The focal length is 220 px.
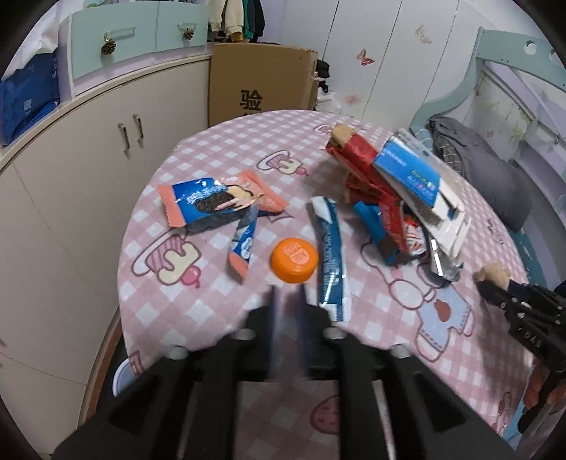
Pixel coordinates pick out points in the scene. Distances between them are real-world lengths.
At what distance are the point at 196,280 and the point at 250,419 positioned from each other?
8.9 cm

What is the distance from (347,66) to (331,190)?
1.50 m

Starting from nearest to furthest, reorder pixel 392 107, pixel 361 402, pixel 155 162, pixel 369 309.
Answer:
pixel 361 402 < pixel 369 309 < pixel 155 162 < pixel 392 107

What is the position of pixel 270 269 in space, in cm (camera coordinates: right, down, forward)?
(-1.0, 2.1, 14.2)

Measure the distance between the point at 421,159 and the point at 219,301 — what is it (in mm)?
195

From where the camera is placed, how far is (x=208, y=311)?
11.7cm

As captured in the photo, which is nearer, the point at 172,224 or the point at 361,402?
the point at 361,402

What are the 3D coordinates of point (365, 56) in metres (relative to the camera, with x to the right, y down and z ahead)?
(0.552, -1.222, 1.026)

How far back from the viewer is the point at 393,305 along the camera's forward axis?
13.6 cm

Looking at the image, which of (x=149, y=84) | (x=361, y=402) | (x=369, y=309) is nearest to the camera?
(x=361, y=402)

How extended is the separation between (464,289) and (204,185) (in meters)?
0.26

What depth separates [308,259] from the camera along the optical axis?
0.462ft

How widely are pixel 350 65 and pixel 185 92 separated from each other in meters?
1.12

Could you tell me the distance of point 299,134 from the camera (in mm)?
286

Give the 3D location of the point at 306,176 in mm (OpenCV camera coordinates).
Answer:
(22, -62, 219)

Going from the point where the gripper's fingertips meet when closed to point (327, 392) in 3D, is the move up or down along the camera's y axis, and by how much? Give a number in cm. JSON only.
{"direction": "down", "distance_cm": 5.0}

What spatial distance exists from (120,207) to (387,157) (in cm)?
75.4

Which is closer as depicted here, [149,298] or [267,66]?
[149,298]

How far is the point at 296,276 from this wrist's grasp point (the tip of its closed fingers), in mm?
13

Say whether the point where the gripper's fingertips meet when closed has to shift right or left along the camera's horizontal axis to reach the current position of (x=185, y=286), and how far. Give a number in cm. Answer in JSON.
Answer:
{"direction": "left", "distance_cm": 6.2}

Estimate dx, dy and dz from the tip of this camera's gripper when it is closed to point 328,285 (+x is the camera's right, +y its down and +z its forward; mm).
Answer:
(28, -4, 2)

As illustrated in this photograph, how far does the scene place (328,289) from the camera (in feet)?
0.43

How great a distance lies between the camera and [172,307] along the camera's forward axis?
0.370ft

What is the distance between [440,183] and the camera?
15.2 cm

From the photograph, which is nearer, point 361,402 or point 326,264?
point 361,402

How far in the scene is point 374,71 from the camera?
1.09 metres

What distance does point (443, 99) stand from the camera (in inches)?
40.96
